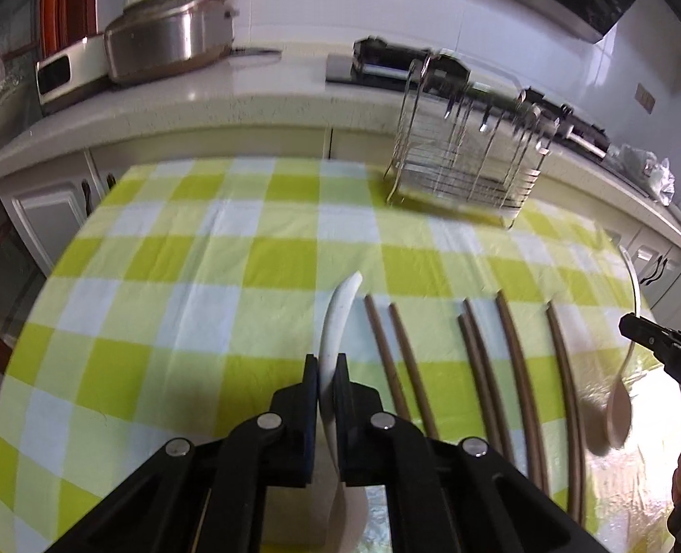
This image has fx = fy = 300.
Find the distance between point (144, 349) and the camera. (Unit: centimetres) Tell me briefly. 17.1 centimeters.
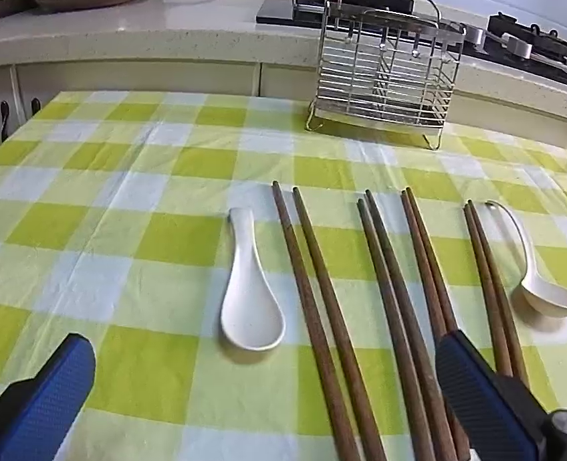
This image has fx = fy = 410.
Find the distance between point (204, 348) and the camera. (Unit: centimetres) Tell me briefly. 22.7 centimeters.
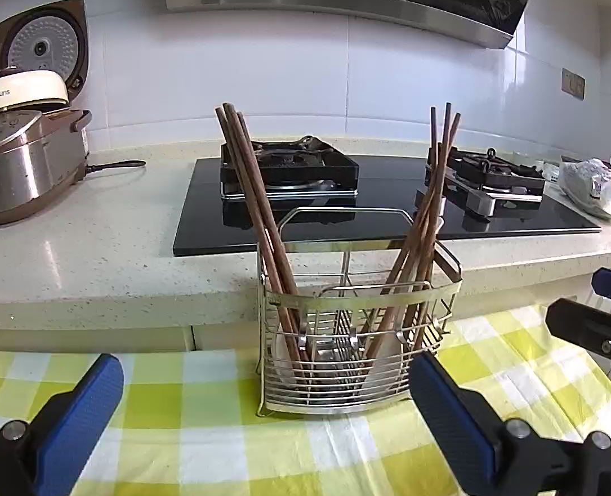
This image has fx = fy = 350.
Find the distance between point (267, 246) and the camera. (Unit: centimetres) Tell me briefly. 25.2 centimeters.
